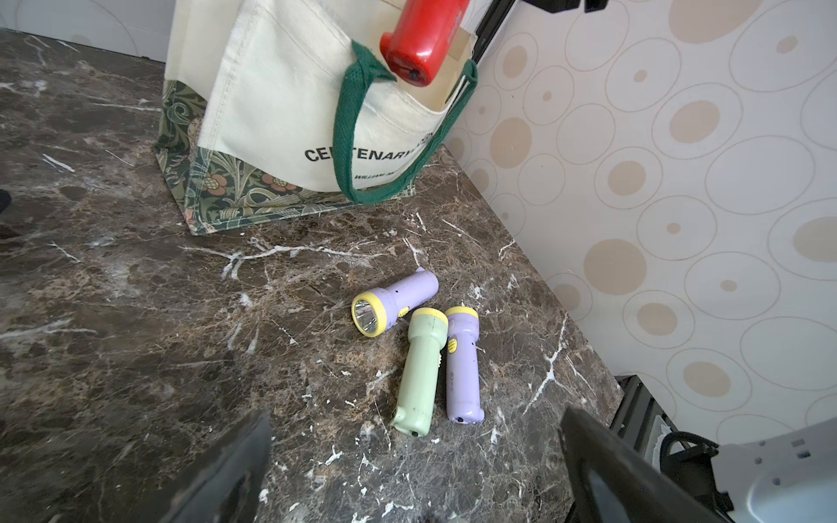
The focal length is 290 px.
For the tote bag at (294, 131) to end up where the pale green flashlight at (428, 324) is, the camera-frame move is 12 cm right, 17 cm down and 8 cm forward.
The way the lilac flashlight at (379, 306) must go, vertically in the frame, to land at the tote bag at (294, 131) is up.
